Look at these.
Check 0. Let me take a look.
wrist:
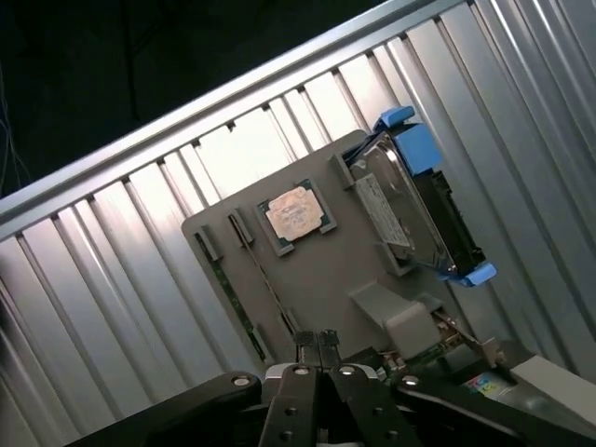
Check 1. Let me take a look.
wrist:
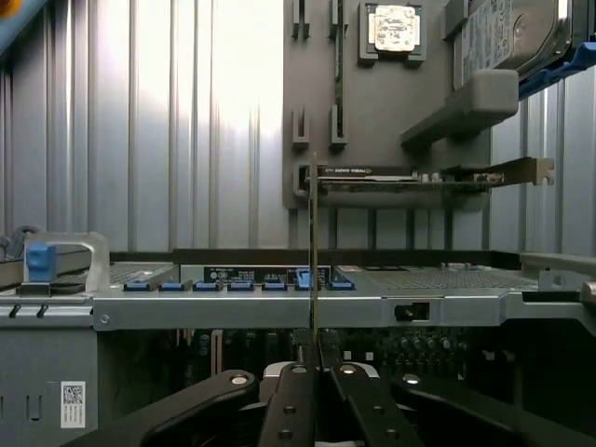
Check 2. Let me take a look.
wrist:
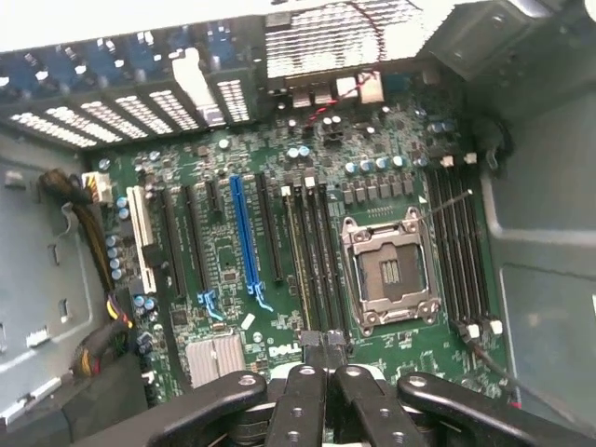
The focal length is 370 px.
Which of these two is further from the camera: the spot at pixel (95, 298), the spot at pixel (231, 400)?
The spot at pixel (95, 298).

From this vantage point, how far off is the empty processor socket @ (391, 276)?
31.8 cm.

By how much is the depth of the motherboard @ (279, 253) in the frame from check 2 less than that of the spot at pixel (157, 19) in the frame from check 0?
84.7 cm.

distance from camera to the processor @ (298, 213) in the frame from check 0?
35.0 cm.

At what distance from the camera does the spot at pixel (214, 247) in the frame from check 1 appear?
36.1 cm.

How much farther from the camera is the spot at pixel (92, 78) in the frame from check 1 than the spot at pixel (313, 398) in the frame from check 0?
26.7 cm.

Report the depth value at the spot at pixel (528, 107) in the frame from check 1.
37.8 cm.

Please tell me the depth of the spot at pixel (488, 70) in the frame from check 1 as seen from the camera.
22.8 cm.

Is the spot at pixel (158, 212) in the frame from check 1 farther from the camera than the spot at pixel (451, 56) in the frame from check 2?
Yes.

